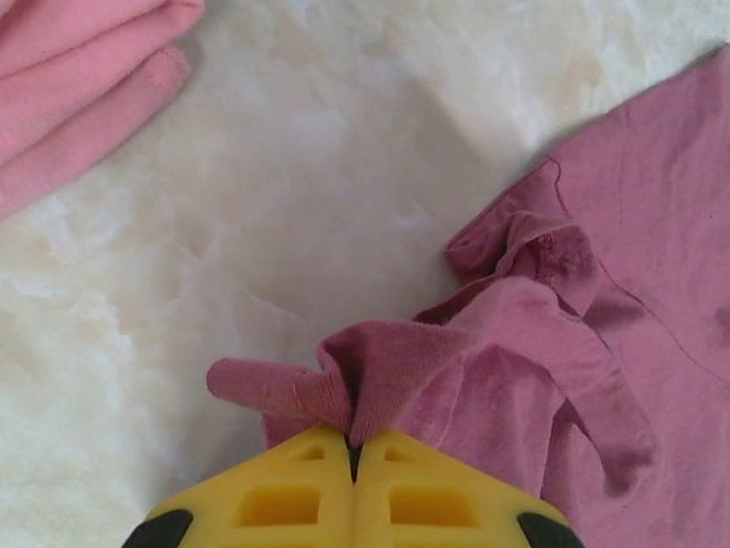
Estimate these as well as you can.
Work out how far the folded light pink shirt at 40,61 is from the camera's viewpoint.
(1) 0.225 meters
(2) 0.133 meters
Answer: 2
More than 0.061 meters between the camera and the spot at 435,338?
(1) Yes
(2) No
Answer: 1
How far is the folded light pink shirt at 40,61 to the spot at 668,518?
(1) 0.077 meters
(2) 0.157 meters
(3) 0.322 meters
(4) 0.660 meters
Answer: 3
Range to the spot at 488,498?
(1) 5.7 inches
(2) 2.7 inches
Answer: 2
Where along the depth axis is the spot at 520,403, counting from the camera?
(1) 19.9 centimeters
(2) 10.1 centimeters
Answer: 1
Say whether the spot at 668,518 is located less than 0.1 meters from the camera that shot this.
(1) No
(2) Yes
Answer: 1
